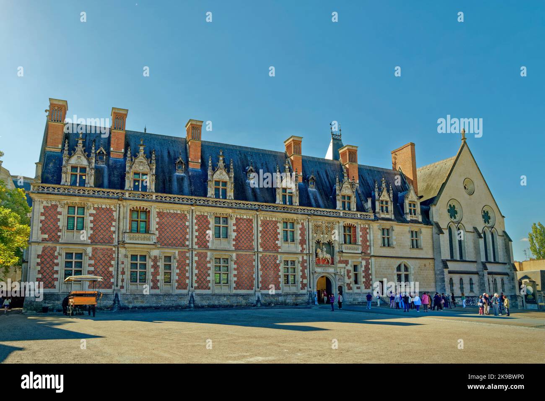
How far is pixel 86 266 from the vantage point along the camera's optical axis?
3183 centimetres

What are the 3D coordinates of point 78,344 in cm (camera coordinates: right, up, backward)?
(-560, -415, -1305)

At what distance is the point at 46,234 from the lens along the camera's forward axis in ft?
102

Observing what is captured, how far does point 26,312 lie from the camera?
2941cm

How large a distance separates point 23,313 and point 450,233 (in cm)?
3865

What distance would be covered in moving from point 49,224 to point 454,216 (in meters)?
37.8

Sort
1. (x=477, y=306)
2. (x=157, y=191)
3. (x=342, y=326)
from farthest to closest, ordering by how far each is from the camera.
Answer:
(x=477, y=306), (x=157, y=191), (x=342, y=326)

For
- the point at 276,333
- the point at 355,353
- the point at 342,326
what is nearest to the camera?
the point at 355,353

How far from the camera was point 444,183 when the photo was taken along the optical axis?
46.4 meters

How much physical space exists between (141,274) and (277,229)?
11.8m

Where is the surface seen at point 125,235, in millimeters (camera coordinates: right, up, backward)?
(-10630, -2540, -32844)

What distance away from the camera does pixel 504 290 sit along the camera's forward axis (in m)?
48.4

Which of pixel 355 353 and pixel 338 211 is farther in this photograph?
pixel 338 211

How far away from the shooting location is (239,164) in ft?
135

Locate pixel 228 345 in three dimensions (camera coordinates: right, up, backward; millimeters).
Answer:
(-1282, -4212, -13125)

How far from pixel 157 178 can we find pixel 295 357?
27.5m

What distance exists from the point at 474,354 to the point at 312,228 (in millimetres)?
28532

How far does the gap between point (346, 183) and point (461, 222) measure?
543 inches

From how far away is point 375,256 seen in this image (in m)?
42.5

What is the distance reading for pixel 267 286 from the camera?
37.4m

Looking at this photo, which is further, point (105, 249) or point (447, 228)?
point (447, 228)

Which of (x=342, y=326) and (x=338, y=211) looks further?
(x=338, y=211)

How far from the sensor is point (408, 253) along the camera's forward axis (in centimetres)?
4425
